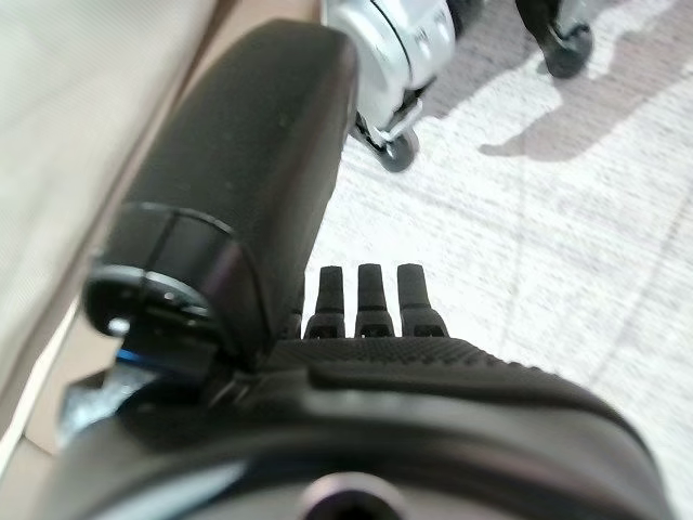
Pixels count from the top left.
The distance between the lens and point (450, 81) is 21.1 in.
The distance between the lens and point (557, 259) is 20.5 in.
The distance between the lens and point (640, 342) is 19.9 in.
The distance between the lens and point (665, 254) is 19.4 in.
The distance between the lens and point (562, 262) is 20.5 in.
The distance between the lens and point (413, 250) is 22.1 in.
